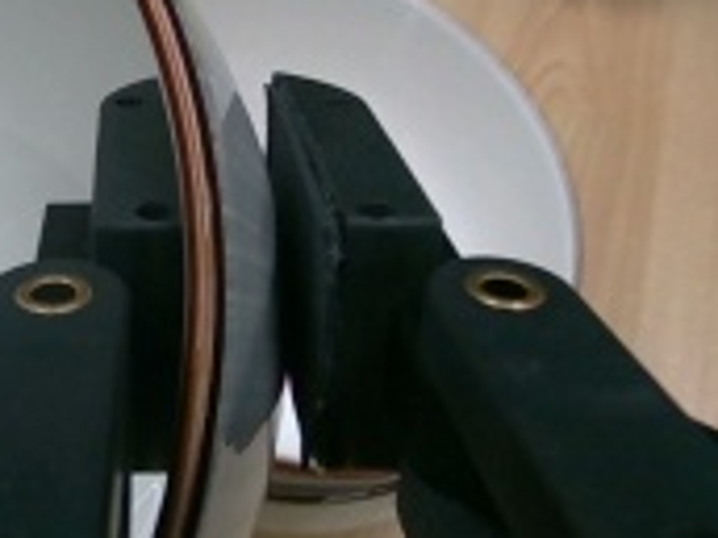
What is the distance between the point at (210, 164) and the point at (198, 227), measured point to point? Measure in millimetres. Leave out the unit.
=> 6
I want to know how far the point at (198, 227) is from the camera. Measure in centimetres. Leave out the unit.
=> 7.8
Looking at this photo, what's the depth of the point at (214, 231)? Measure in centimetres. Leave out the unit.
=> 7.9
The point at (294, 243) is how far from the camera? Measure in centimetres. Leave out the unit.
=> 9.3
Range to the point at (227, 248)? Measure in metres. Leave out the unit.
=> 0.080
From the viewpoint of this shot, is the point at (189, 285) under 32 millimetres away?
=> No.
